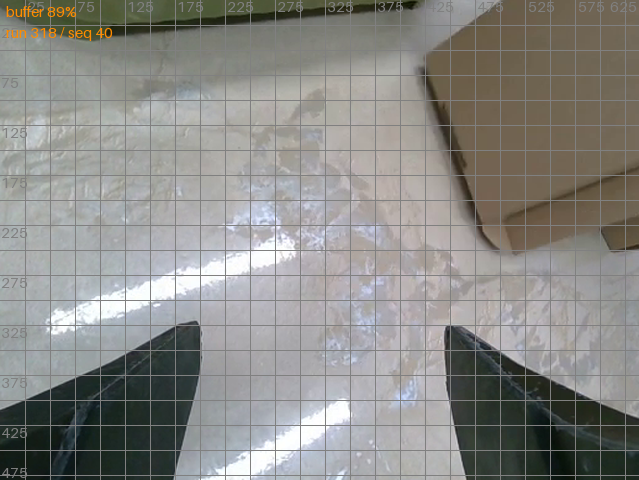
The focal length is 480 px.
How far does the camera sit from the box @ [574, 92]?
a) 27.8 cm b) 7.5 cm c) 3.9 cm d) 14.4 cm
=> a
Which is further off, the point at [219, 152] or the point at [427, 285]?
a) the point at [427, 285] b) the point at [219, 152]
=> a
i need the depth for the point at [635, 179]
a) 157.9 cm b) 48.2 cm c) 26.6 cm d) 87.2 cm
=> c
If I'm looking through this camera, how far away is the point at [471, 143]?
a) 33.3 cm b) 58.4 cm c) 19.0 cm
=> a
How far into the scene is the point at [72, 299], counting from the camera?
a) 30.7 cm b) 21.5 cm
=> b
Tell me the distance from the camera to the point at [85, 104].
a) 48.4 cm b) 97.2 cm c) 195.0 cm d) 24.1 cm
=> d
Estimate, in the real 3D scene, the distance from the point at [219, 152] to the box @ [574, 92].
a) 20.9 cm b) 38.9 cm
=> a
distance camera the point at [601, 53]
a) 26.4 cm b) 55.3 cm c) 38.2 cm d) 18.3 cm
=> a
